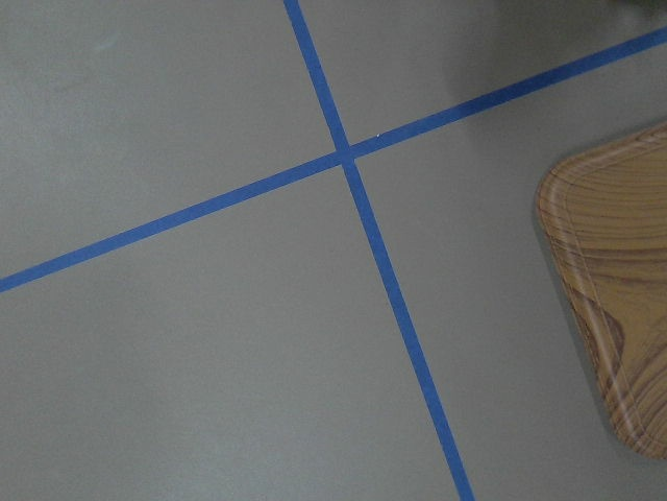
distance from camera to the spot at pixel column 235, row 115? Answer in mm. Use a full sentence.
Looking through the camera, the spot at pixel column 235, row 115 is about 351 mm away.

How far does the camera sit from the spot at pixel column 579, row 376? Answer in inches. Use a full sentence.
The estimated depth of the spot at pixel column 579, row 376 from the camera is 13 in.

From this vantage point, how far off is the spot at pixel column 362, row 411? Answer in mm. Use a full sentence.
From the lens, the spot at pixel column 362, row 411 is about 352 mm away.

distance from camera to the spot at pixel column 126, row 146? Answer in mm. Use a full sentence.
From the viewpoint of this photo, the spot at pixel column 126, row 146 is 359 mm away.

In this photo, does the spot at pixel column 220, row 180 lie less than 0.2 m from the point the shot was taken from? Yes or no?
No.

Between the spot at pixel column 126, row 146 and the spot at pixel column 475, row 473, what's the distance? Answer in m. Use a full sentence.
The spot at pixel column 126, row 146 and the spot at pixel column 475, row 473 are 0.35 m apart.

